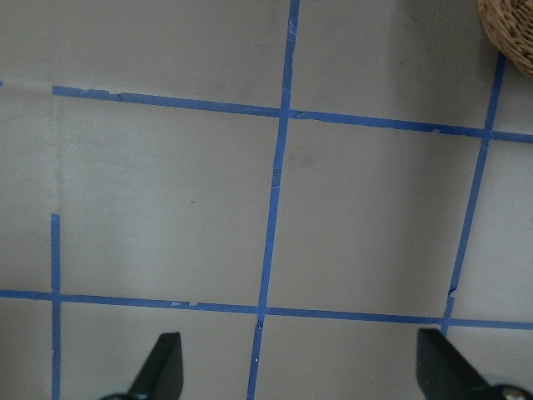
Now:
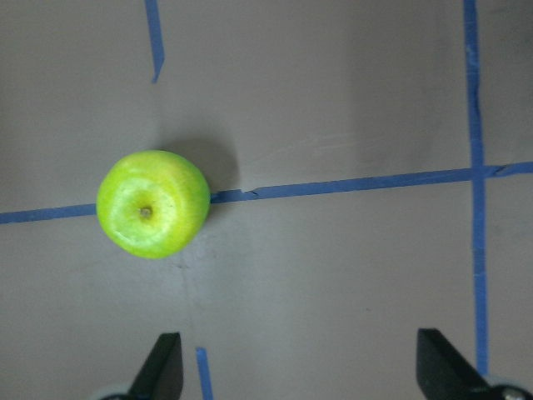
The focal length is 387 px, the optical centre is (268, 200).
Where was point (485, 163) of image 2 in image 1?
[290, 107]
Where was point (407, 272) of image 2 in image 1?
[226, 178]
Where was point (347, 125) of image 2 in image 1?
[197, 57]
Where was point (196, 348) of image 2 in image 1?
[52, 214]
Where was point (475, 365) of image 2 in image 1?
[265, 256]
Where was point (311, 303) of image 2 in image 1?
[151, 191]
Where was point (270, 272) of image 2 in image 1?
[122, 161]
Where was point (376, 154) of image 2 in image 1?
[215, 84]
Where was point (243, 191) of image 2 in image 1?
[110, 93]
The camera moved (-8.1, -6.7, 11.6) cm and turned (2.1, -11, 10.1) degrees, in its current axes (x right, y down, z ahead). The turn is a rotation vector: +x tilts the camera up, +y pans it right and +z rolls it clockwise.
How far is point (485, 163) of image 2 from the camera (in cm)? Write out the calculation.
In image 1: (290, 107)
Lens distortion: small
Corrected for the turn = (290, 107) rotated by (-2.1, 11, -10.1) degrees = (349, 111)
Shift in x = 349 − 485 = -136 px
Pixels from centre = 349 − 268 = 81 px
Depth = (focal length × move right − pixels from centre × move ahead) / shift = (387 × (-8.1) − 81 × 11.6) / (-136) = (-3134.7 − 939.6) / (-136) = -4074.3 / (-136) = 30.0 cm
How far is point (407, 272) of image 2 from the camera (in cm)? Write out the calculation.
In image 1: (226, 178)
Lens distortion: small
Corrected for the turn = (226, 178) rotated by (-2.1, 11, -10.1) degrees = (298, 193)
Shift in x = 298 − 407 = -109 px
Pixels from centre = 298 − 268 = 30 px
Depth = (focal length × move right − pixels from centre × move ahead) / shift = (387 × (-8.1) − 30 × 11.6) / (-109) = (-3134.7 − 348) / (-109) = -3482.7 / (-109) = 32.0 cm
